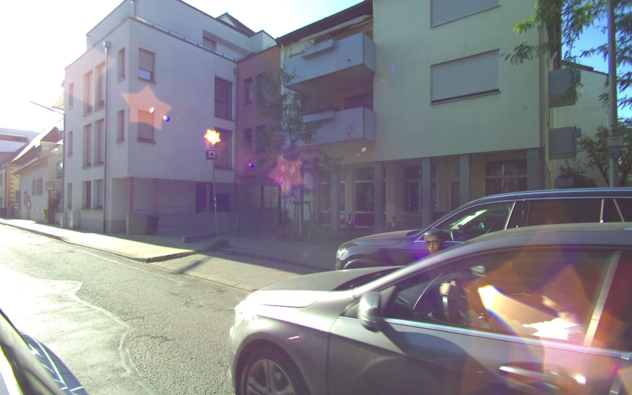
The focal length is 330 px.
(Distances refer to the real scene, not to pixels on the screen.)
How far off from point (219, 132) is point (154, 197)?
596 centimetres

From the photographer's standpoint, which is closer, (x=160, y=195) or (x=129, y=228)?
(x=129, y=228)

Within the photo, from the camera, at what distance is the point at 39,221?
2633 centimetres

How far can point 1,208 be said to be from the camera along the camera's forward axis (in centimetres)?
4097

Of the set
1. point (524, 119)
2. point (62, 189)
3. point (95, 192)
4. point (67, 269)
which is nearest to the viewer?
point (67, 269)

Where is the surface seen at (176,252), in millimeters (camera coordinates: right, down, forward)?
(-4317, 1663, 10134)

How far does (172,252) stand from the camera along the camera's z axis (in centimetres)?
1018

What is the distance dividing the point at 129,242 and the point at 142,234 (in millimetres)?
2912

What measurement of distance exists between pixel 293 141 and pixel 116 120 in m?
9.00

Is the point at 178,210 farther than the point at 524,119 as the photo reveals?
Yes

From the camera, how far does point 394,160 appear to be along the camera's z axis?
13.1 metres

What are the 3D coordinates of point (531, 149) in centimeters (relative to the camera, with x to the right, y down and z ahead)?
(656, -143, 1015)

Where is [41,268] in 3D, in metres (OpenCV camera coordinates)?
(-6.64, 1.66, 7.87)

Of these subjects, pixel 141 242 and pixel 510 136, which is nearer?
pixel 510 136

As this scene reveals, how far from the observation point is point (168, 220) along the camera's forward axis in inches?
662

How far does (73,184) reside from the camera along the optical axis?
19.7 m

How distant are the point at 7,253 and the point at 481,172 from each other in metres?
16.6

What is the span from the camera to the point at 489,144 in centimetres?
1080

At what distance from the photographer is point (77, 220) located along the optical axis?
18830 mm

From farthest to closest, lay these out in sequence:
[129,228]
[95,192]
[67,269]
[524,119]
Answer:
1. [95,192]
2. [129,228]
3. [524,119]
4. [67,269]

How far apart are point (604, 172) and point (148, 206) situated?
29067 millimetres

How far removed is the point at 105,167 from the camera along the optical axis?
16.4 metres

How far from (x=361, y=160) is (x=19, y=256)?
1175 centimetres
